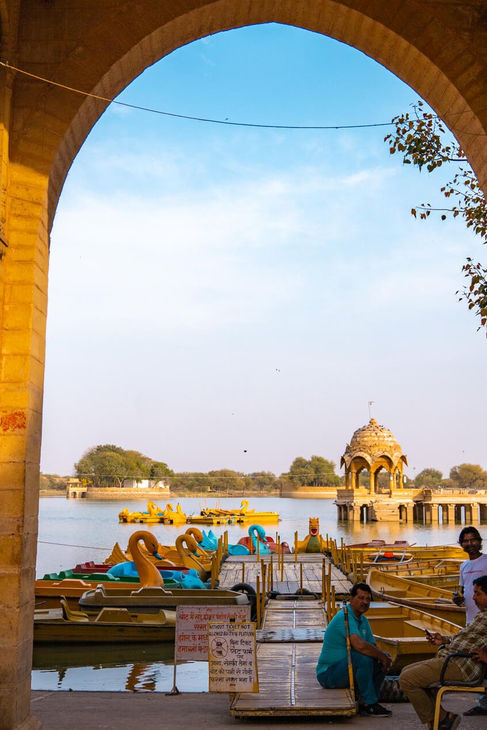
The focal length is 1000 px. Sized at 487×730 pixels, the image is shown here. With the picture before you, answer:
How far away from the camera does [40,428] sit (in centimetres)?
931

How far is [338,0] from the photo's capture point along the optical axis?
382 inches

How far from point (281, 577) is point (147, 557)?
5.00 meters

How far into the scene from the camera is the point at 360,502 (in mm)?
71522

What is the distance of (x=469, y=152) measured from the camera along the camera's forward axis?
32.7ft

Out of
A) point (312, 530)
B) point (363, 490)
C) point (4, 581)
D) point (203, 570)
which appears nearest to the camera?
point (4, 581)

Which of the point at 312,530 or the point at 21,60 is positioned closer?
the point at 21,60

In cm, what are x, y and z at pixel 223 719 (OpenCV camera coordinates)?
(-19, 334, 976)

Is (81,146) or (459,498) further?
(459,498)

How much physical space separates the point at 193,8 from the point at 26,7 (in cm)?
162

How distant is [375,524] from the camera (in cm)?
7891

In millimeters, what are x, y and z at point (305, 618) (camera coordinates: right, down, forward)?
(1015, 4115, 16647)

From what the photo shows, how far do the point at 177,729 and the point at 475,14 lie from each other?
7320 mm

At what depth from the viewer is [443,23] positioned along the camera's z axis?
9.58m

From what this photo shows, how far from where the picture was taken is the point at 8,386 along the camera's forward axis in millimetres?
8824

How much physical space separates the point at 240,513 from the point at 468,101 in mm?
49569

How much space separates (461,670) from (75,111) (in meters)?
6.01

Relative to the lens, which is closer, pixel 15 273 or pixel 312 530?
pixel 15 273

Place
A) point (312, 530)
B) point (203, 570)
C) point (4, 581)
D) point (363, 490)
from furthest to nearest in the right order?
point (363, 490) → point (312, 530) → point (203, 570) → point (4, 581)

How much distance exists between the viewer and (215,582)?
22.1 meters

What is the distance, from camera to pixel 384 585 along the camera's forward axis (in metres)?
22.0

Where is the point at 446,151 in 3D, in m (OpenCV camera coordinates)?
(2.75, -2.90, 13.27)

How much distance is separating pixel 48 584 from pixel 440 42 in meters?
13.4
